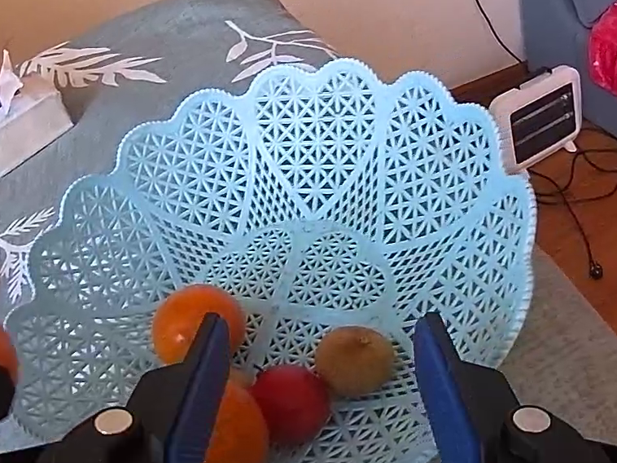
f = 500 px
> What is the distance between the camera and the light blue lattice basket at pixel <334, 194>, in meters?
0.246 m
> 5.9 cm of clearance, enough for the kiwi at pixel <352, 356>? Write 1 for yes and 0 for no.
1
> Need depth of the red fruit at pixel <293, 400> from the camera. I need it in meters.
0.158 m
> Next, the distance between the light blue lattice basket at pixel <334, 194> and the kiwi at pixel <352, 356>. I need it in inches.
3.9 in
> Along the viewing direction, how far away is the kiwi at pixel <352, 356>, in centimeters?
16.6 cm
